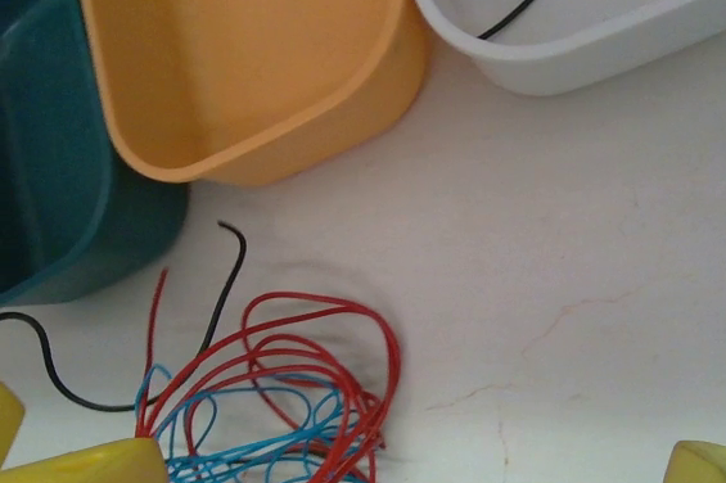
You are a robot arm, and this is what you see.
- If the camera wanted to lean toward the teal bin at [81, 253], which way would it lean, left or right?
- left
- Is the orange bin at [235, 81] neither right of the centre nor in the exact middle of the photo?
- yes
